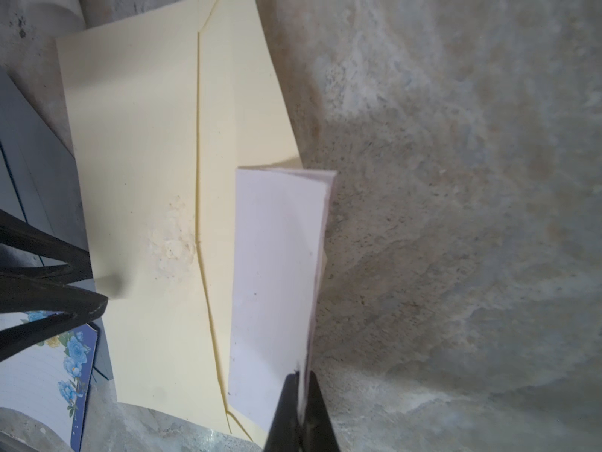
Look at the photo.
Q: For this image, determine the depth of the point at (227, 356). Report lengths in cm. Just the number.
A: 13.8
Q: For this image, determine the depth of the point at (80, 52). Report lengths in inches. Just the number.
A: 6.0
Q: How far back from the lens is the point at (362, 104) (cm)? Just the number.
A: 10.7
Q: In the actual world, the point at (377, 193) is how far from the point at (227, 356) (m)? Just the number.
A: 0.114
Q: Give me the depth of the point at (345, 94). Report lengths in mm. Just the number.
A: 109
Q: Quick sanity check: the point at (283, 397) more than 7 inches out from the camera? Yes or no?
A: no
